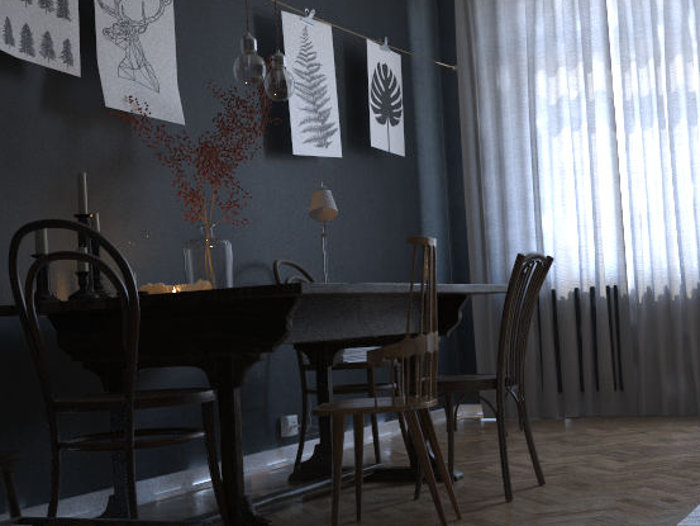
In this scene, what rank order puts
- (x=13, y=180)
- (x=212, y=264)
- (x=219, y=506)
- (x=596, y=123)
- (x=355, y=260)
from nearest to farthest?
1. (x=219, y=506)
2. (x=13, y=180)
3. (x=212, y=264)
4. (x=355, y=260)
5. (x=596, y=123)

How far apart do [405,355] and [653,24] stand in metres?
3.70

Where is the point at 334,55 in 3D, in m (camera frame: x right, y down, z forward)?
(-0.07, -1.06, 5.80)

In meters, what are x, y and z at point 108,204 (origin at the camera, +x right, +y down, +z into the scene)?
(-0.88, -0.21, 4.18)

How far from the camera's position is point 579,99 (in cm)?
640

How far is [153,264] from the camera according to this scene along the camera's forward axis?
4385 mm

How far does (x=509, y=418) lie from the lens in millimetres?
6542

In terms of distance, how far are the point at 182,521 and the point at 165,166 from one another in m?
2.92

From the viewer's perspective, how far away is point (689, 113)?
6.02m

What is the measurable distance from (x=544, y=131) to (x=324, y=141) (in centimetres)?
165

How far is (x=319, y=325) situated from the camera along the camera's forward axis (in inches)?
136

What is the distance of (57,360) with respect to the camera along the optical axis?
12.8 ft

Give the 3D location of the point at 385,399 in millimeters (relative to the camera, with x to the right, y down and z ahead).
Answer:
(108, 413, 3385)

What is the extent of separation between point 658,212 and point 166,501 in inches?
129

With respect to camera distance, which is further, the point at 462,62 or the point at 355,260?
the point at 462,62

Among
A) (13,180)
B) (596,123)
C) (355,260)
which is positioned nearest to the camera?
(13,180)

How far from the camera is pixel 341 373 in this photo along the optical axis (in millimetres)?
5602

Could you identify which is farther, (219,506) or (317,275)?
(317,275)

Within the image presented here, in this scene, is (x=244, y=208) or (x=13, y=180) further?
(x=244, y=208)

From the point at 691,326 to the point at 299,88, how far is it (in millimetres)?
2495

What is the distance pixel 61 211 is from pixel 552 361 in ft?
11.0

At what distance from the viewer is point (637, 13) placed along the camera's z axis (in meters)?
6.17

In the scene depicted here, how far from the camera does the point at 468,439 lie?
5.59 m
